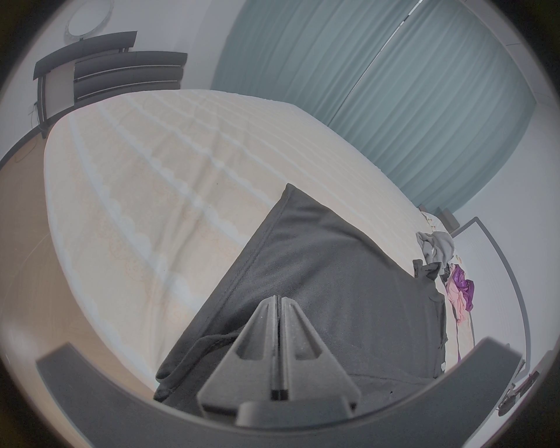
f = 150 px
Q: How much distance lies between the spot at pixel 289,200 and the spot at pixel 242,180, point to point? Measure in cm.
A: 7.4 cm.
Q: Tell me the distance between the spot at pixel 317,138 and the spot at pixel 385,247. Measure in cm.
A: 49.7 cm.
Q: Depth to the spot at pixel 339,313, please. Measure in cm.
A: 15.5 cm.
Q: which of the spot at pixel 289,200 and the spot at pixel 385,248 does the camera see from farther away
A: The spot at pixel 385,248.
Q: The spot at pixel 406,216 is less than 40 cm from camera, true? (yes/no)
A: No.
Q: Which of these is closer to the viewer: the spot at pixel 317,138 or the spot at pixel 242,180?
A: The spot at pixel 242,180.
